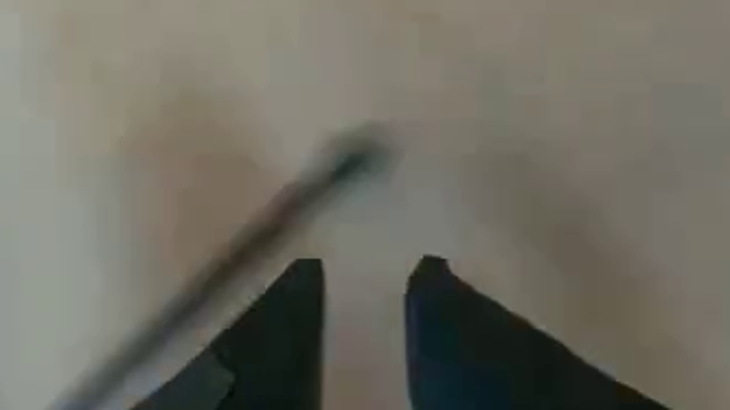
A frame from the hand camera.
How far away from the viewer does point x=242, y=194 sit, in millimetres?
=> The depth is 147 millimetres.
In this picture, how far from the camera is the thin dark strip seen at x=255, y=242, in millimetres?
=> That's 145 millimetres.
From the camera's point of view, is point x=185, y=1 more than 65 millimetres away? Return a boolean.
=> True
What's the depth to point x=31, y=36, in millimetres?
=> Point x=31, y=36 sits about 172 millimetres away.
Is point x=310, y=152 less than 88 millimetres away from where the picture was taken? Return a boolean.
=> False
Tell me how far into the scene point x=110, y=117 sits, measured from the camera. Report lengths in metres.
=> It's roughly 0.160 metres from the lens.
